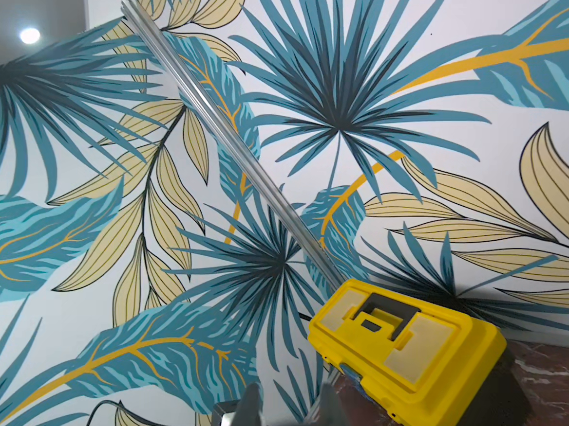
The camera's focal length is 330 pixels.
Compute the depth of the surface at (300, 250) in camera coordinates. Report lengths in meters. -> About 0.897 meters from the camera.
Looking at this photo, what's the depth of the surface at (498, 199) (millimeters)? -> Around 486 millimeters.
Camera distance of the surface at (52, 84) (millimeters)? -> Around 653 millimeters.
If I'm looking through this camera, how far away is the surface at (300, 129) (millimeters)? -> The camera is 670 millimeters from the surface at (300, 129).
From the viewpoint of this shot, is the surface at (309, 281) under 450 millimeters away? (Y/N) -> N
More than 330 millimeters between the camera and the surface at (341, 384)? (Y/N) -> Y
